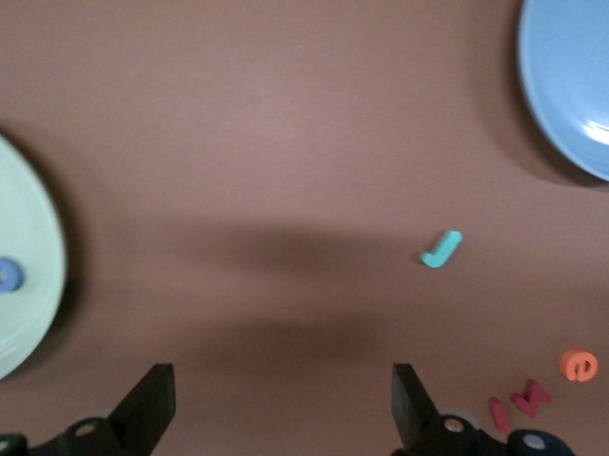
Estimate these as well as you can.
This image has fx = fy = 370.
claw alignment to the blue plate @ (563, 37)	190 mm to the right, then 190 mm up
forward gap from the fingertips along the approach axis to the blue plate @ (563, 37)	110 mm
end effector to the pale green plate @ (30, 225) axial	89 mm
alignment offset from the gripper axis to the pale green plate @ (30, 225)	178 mm to the left, then 59 mm up
